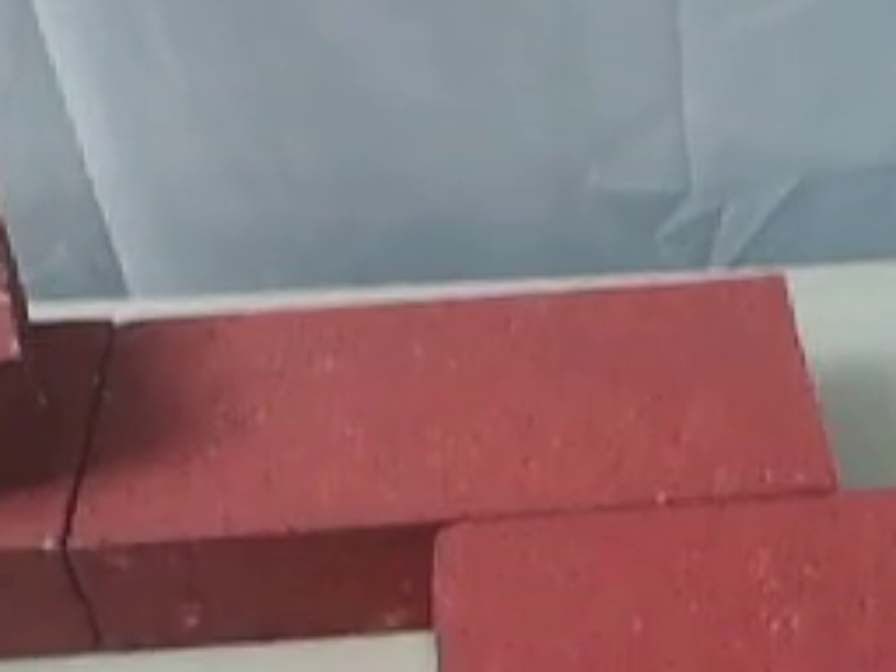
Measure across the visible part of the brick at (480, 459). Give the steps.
Actual size ~ 23.4 cm
Opposite edges: (84, 487), (824, 436)
Size in pixels = sqrt((824 - 84)**2 + (487 - 436)**2) = 742 px
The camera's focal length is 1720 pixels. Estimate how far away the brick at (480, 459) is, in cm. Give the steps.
Depth = focal length * actual size / size in pixels = 1720 * 23.4 / 742 = 54.2 cm
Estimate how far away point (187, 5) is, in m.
0.667
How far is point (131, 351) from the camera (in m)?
0.593
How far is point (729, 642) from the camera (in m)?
0.486
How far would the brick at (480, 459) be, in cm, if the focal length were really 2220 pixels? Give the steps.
Depth = focal length * actual size / size in pixels = 2220 * 23.4 / 742 = 70.0 cm
